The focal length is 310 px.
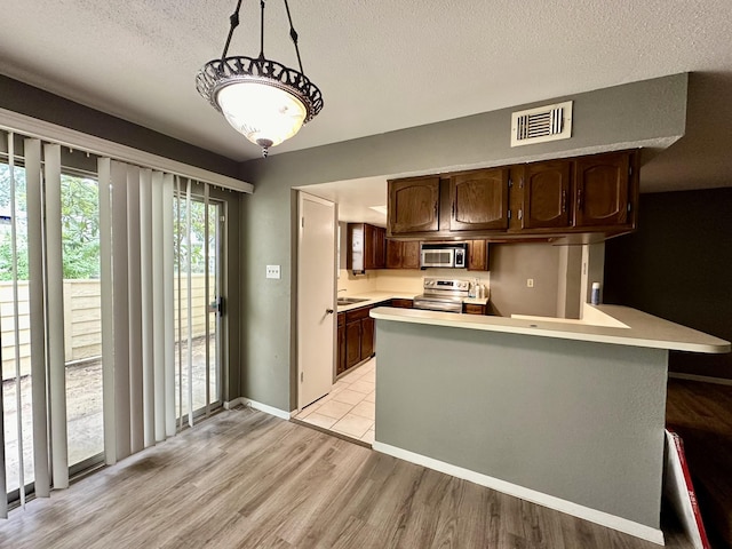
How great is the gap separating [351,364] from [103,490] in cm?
262

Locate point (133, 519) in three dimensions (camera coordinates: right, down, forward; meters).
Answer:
(-1.34, 1.41, 1.76)

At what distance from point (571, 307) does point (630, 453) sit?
2.60 m

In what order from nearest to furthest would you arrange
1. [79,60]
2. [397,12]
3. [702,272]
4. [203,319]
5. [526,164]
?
[397,12]
[79,60]
[526,164]
[203,319]
[702,272]

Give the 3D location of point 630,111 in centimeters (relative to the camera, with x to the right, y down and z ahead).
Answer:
(149, -92, 172)

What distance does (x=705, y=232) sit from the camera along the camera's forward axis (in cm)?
372

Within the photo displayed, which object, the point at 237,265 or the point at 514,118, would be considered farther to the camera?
the point at 237,265

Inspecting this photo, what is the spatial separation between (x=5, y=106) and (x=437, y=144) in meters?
2.58

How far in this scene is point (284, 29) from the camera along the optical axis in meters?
1.37

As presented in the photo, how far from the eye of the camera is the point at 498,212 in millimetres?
2172

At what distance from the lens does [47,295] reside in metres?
1.83

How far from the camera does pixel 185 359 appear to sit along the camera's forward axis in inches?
109

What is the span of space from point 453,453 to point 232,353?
2.26 m

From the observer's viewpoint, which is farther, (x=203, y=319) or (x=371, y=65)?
(x=203, y=319)

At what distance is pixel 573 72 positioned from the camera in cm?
164

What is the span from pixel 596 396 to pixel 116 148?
343 cm

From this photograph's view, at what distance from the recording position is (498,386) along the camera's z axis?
6.82 ft

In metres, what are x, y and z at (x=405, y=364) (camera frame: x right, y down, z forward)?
(0.31, 0.71, 2.40)

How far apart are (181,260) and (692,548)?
12.3 ft

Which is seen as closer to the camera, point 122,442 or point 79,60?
point 79,60

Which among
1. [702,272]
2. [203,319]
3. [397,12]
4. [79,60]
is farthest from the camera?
[702,272]

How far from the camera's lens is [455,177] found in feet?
7.58

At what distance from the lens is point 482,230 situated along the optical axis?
2.24 meters
